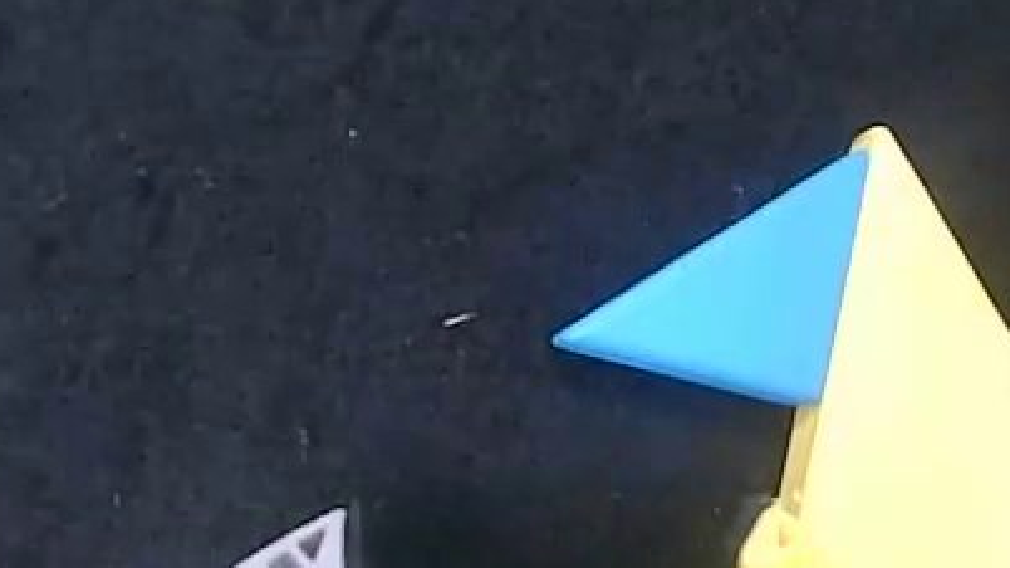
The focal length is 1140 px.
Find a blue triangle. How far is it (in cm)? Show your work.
Pixel: (724, 297)
Edge pixels: (706, 242), (805, 402)
Size in the image = √((805 − 706)² + (402 − 242)²) = 188 px
Actual size ≈ 2.4 cm
Distance from the camera = focal length × actual size / size in the image = 1140 × 2.4 / 188 = 14.6 cm
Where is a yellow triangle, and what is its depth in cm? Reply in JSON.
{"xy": [940, 438], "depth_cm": 15.1}
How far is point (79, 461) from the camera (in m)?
0.138
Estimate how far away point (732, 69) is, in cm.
15.1
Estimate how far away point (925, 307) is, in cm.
15.2
